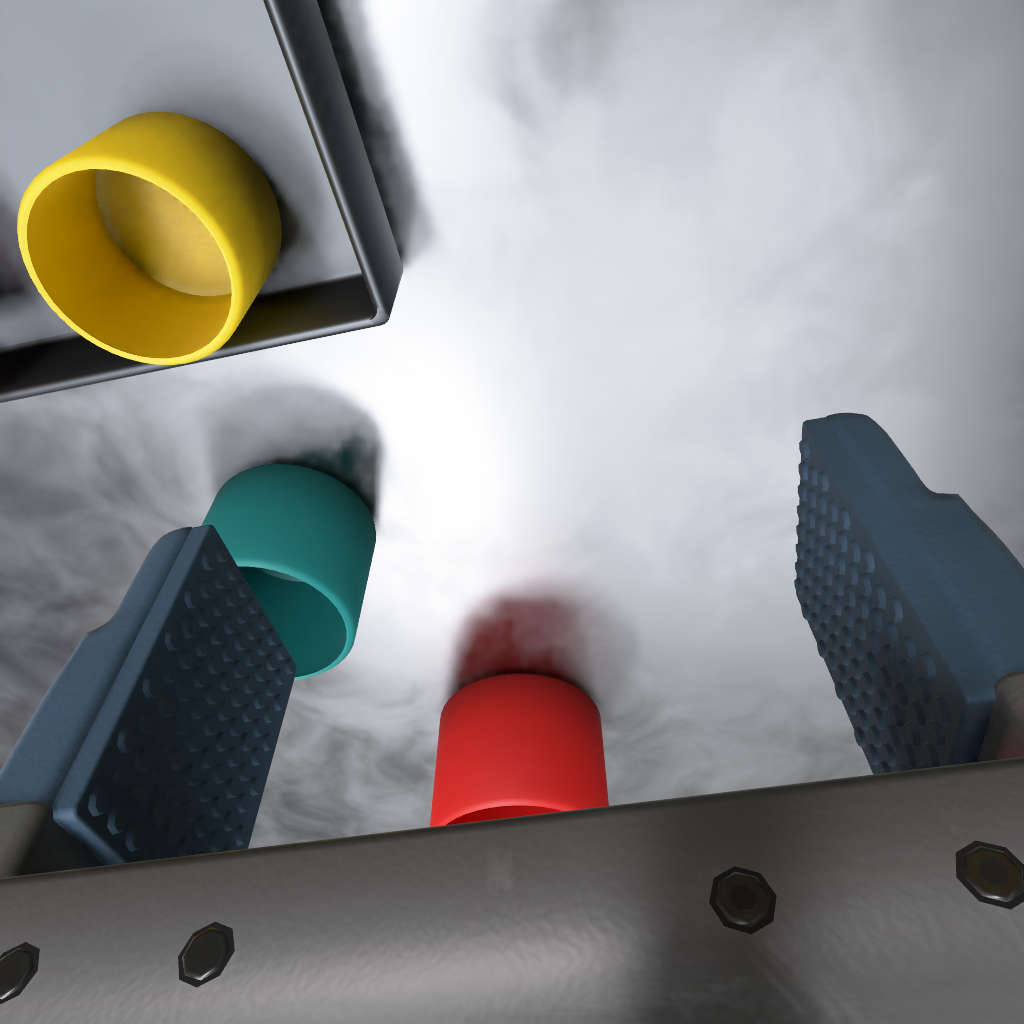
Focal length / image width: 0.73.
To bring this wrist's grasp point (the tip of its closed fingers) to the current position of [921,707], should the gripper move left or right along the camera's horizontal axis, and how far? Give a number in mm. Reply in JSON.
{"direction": "right", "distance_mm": 45}

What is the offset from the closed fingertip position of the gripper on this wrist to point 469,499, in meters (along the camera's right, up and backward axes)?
(-0.023, 0.015, -0.261)

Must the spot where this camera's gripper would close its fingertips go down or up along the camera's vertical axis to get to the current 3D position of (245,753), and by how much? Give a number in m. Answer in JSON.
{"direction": "down", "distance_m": 0.031}

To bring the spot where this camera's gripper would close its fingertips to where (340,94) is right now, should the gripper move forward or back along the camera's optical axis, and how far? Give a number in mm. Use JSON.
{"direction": "forward", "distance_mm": 129}

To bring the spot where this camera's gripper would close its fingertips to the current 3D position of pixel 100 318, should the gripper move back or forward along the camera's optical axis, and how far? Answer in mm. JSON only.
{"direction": "forward", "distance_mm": 143}

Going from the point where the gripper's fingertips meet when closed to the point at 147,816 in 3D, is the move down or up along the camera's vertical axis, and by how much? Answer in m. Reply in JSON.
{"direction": "down", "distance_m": 0.031}

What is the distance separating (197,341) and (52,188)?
6.4 centimetres

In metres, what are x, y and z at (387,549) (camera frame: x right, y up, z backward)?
(-0.069, -0.021, -0.416)

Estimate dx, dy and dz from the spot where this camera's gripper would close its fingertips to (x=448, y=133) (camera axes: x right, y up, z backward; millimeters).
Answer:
(-24, 148, -147)

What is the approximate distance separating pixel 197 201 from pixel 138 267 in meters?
0.09

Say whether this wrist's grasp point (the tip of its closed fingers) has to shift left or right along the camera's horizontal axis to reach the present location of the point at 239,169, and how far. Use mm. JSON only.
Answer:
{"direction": "left", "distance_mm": 97}

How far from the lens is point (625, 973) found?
2.14 inches

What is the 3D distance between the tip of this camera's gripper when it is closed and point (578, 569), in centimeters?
29.7

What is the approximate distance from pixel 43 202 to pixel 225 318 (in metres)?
0.07

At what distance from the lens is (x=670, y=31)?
0.843 ft

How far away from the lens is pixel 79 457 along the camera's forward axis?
377 mm

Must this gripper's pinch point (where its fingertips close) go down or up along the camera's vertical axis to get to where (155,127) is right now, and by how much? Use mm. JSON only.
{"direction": "up", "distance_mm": 137}

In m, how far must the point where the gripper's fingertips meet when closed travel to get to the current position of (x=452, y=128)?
0.21

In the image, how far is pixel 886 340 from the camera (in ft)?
1.09

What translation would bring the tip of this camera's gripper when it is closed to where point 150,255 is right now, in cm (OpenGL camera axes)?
(-14.6, 11.1, -17.1)
